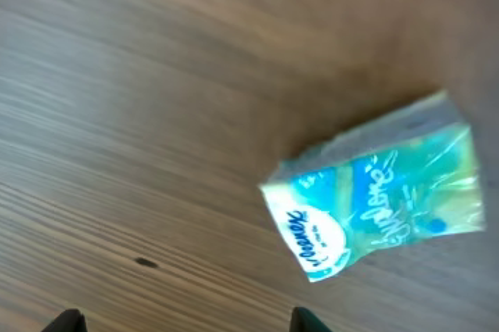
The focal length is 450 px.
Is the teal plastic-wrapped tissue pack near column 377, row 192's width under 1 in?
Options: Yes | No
No
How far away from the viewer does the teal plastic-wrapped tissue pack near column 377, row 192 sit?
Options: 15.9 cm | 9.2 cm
15.9 cm
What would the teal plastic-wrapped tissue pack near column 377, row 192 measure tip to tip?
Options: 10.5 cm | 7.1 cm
7.1 cm
